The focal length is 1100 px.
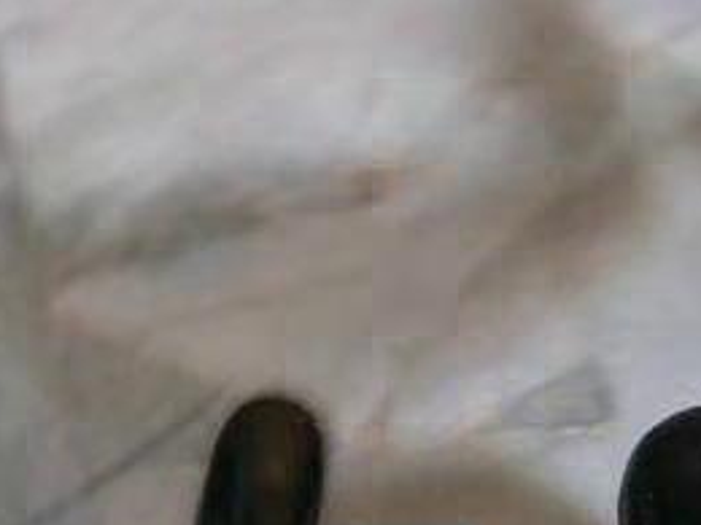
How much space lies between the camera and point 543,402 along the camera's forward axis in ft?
2.222

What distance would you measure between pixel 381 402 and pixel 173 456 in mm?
128

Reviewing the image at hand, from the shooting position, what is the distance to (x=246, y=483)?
1.995 ft

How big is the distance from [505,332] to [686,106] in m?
0.179

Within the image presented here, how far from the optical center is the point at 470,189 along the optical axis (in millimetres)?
682

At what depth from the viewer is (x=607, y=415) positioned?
0.684 meters

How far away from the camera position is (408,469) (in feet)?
2.153

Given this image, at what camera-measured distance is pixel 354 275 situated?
66.3 centimetres

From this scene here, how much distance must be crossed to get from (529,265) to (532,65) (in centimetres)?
12.1

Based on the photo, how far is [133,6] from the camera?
0.654 metres

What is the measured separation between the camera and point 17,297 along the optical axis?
0.623 m

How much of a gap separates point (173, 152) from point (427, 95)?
156 mm

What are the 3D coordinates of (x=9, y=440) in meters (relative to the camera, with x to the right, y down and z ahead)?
(-0.197, 0.103, 0.612)

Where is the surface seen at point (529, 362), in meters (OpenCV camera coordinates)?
(0.107, 0.062, 0.678)

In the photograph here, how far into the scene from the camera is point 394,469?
65.4 centimetres

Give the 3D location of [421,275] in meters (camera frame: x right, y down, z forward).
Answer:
(0.042, 0.010, 0.671)

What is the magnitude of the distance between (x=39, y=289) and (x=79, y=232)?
0.041 meters

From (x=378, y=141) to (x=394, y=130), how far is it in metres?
0.012
